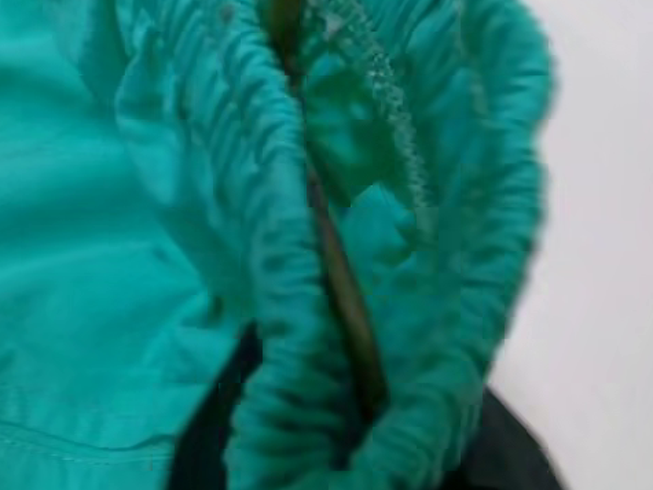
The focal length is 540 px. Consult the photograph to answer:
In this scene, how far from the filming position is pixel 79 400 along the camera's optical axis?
114mm

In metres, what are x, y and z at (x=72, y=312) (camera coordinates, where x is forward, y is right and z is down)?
(0.119, -0.059, 0.016)

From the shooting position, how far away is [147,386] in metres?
0.114

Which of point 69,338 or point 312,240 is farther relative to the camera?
point 69,338

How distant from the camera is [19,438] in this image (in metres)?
0.111

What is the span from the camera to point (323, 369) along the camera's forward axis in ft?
0.209

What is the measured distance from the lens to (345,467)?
2.40 inches

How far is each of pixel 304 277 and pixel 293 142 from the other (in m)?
0.018

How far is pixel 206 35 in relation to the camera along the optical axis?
84mm

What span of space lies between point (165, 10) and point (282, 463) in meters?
0.080

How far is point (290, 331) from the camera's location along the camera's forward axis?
0.065 m

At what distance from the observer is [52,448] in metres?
0.110

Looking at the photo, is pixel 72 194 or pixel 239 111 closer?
pixel 239 111

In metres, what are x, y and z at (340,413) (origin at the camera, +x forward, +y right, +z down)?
(0.063, 0.002, 0.020)

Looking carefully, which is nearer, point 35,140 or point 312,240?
point 312,240

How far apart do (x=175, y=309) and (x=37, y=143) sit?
0.057 m

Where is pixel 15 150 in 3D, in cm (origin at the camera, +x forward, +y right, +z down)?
(13.1, -7.8, -2.4)

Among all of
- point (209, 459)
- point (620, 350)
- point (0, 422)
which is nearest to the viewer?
point (209, 459)

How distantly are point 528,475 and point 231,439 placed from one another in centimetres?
3.5

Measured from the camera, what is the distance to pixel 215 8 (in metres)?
0.083

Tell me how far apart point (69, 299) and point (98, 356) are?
0.015 m

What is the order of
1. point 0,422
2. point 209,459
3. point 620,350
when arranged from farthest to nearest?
1. point 620,350
2. point 0,422
3. point 209,459
